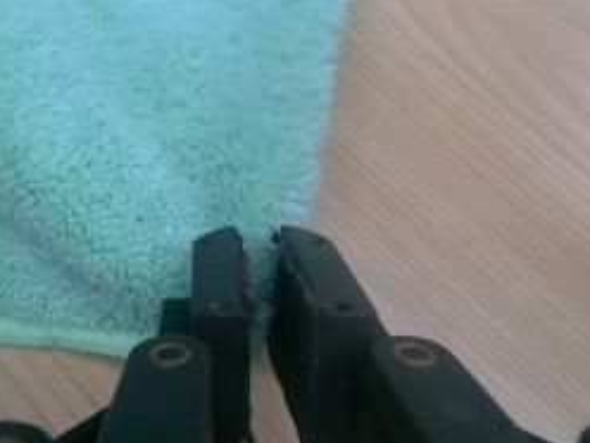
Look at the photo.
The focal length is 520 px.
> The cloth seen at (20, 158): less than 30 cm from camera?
yep
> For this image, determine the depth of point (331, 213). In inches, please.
about 5 in
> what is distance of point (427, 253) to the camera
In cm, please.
about 14 cm
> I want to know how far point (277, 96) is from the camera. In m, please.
about 0.14 m
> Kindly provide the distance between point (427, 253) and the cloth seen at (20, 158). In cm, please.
about 10 cm
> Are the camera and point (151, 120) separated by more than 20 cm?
nope
